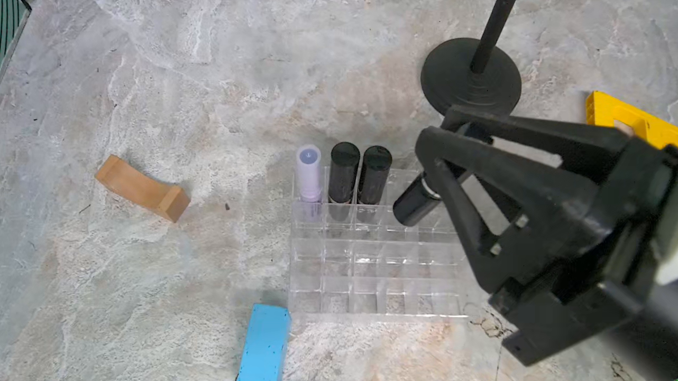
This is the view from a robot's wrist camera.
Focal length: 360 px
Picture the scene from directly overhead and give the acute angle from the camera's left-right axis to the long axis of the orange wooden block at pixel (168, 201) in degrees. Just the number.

25

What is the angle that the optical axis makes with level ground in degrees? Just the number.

62

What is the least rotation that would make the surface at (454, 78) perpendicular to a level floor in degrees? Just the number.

77

